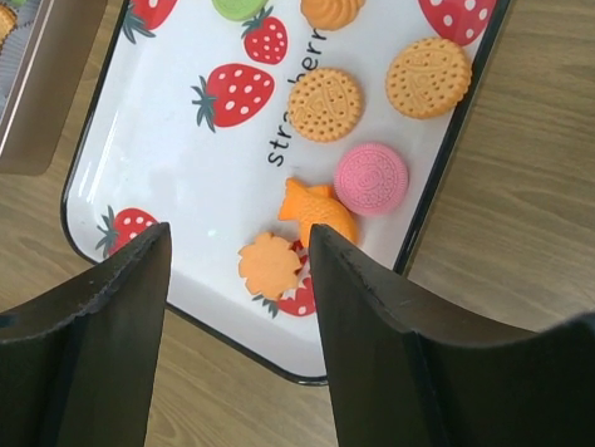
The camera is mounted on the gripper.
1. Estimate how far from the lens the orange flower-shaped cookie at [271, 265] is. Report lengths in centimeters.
Approximately 31.4 cm
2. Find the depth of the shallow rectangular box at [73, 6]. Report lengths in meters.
Approximately 0.385 m
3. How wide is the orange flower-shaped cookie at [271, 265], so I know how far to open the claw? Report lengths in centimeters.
Approximately 3.9 cm
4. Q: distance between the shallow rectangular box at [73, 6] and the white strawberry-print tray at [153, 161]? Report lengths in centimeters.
Approximately 13.9 cm
